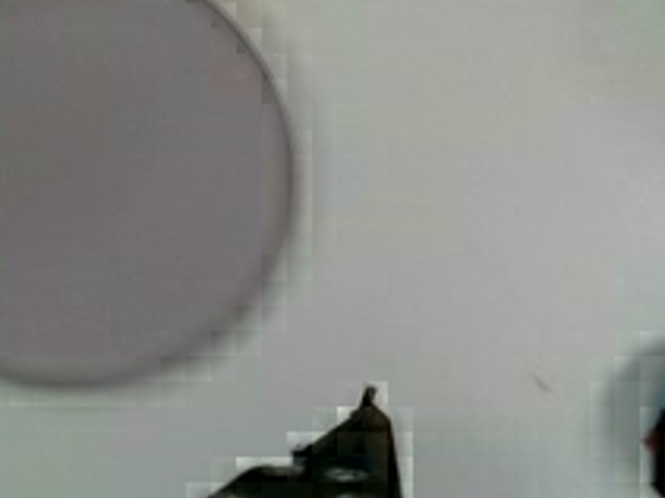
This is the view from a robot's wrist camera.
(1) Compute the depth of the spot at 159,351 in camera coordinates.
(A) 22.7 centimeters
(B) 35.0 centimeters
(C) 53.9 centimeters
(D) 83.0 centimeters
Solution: (C)
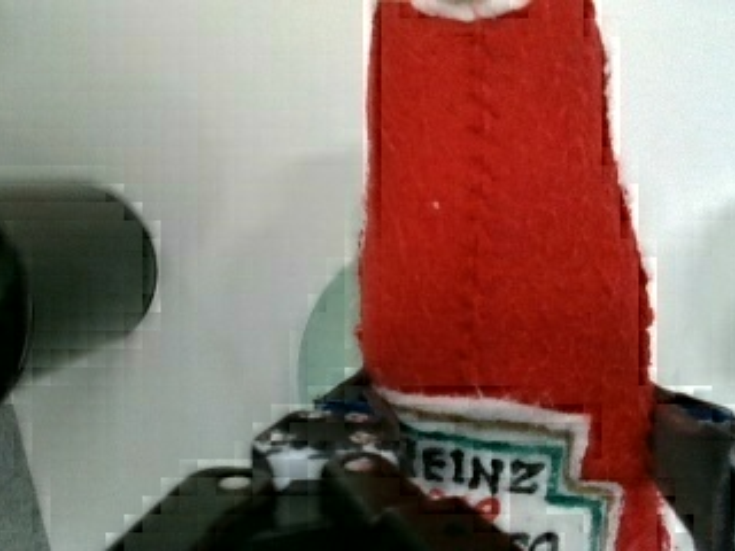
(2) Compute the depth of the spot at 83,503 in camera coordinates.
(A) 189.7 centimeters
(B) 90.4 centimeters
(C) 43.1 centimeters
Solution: (C)
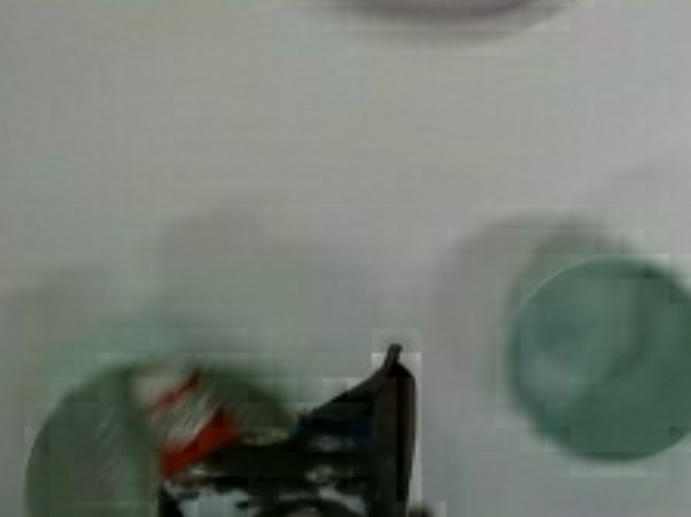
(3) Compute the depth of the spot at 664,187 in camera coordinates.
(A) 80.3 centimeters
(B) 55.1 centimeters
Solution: (B)
